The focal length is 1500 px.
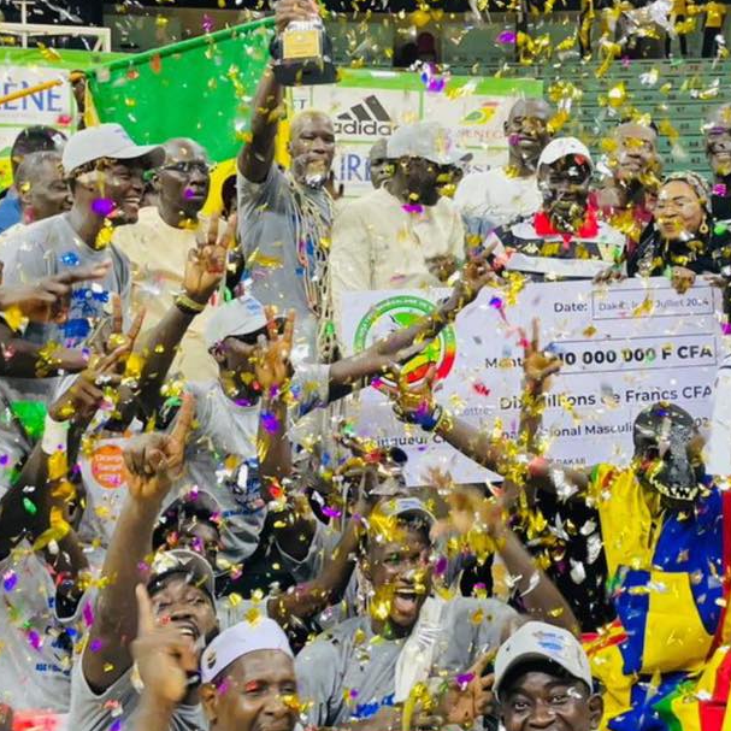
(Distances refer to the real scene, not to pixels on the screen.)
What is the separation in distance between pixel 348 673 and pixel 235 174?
5.34 ft

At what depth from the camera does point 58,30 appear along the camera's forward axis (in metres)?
8.51

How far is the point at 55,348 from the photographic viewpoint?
369 centimetres

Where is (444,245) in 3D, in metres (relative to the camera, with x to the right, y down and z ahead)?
(0.25, -0.38, 4.67)

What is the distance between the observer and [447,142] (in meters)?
5.01

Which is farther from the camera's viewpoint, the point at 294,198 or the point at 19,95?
the point at 19,95

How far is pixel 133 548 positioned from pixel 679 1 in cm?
1198

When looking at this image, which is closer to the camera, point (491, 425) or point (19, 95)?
point (491, 425)

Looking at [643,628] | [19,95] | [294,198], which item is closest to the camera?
[643,628]

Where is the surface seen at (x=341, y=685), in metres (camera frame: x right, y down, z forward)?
(-0.05, 0.71, 3.35)

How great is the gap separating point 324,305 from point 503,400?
0.67 meters

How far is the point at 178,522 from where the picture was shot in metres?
3.43

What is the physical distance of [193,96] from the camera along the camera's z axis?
17.2 ft

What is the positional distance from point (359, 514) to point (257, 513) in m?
0.25

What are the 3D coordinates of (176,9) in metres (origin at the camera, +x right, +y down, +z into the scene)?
(-1.82, -3.43, 14.38)

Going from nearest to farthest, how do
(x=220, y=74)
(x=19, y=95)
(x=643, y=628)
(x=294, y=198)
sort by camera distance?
(x=643, y=628), (x=294, y=198), (x=220, y=74), (x=19, y=95)

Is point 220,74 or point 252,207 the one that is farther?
point 220,74

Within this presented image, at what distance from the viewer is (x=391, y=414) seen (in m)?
3.90

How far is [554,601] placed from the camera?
350 centimetres

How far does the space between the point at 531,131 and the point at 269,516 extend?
7.14 feet

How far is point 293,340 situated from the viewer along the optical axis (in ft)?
12.6

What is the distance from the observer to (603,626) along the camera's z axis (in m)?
3.63

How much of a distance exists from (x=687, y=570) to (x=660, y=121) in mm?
8918
